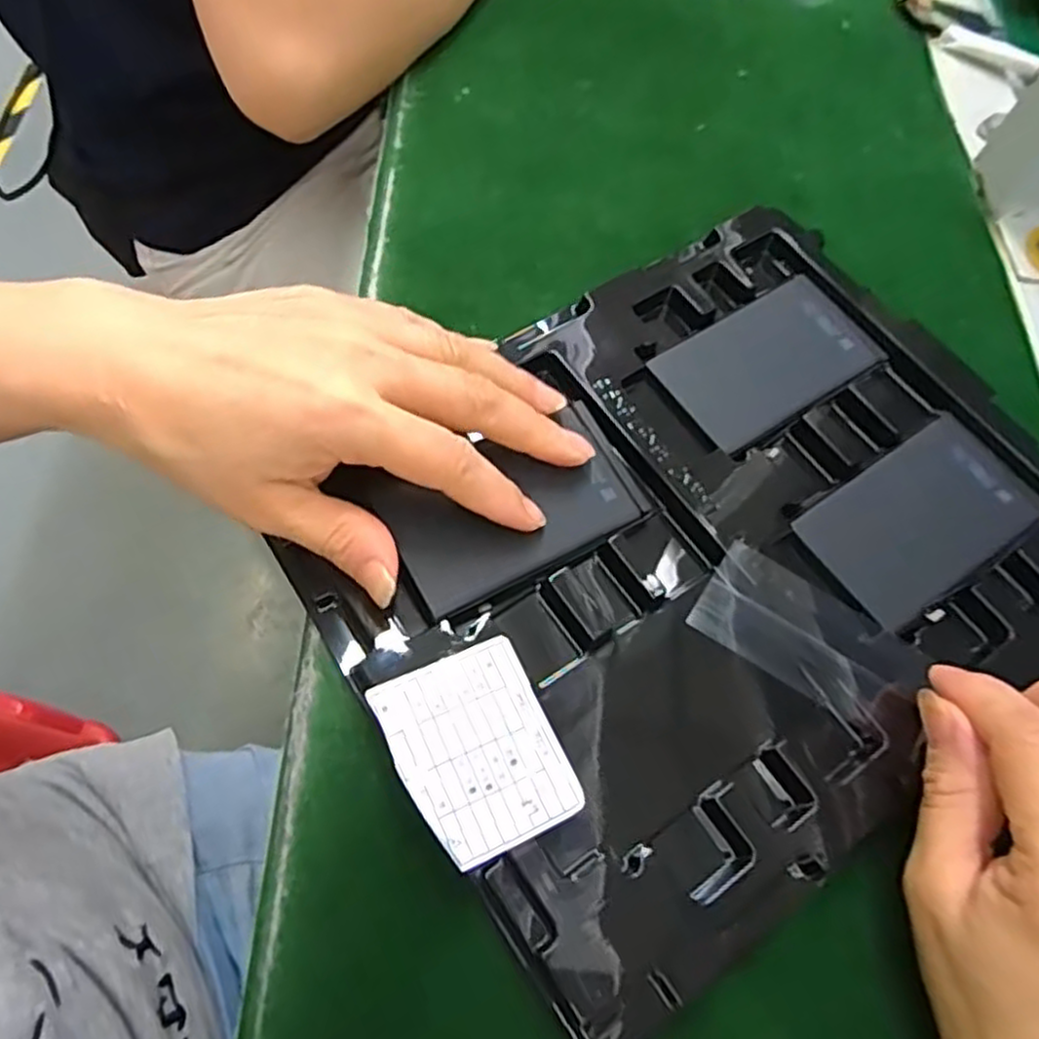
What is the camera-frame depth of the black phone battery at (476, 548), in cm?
27.1
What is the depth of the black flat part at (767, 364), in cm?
31.4
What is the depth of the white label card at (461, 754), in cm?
23.0
